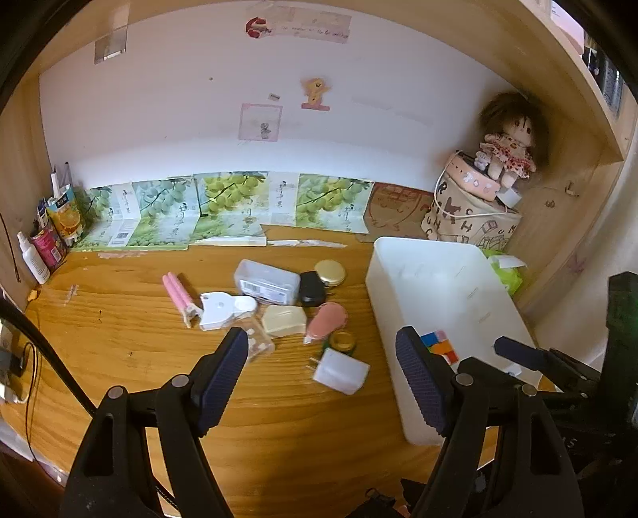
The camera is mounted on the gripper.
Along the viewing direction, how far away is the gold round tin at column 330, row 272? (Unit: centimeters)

40.2 cm

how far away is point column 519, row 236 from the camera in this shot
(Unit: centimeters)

42.9 cm

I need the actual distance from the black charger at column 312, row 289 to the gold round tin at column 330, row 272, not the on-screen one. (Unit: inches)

2.1 in

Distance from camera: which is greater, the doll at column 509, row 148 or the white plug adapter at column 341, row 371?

the doll

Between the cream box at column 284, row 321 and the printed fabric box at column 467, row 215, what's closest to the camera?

the cream box

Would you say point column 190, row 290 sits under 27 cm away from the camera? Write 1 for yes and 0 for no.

0

